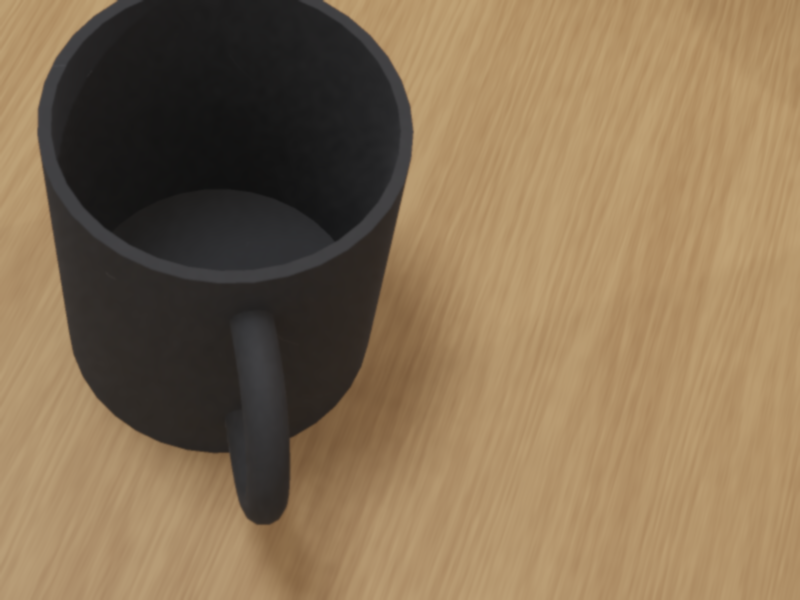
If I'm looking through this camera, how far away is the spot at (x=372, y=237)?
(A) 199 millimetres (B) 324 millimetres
B

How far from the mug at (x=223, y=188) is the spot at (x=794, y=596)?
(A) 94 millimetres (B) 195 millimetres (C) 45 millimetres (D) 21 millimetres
B

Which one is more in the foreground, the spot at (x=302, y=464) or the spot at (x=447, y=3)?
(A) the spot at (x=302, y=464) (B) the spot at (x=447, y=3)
A

